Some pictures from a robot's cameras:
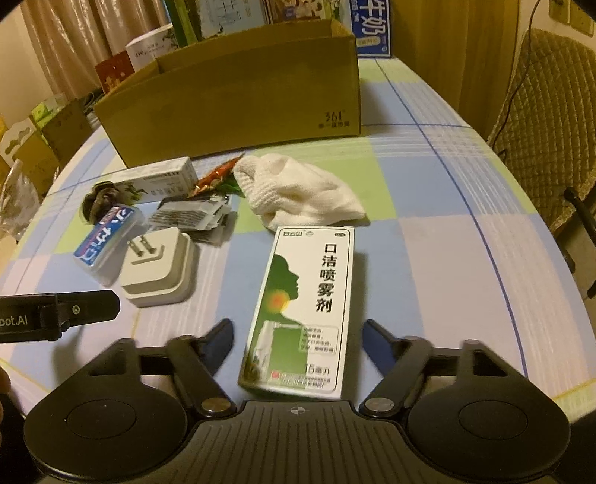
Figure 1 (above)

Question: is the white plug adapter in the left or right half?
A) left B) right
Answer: A

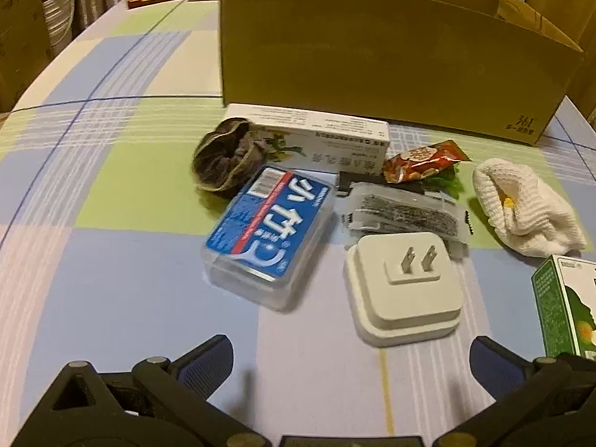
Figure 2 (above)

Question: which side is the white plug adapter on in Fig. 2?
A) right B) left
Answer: A

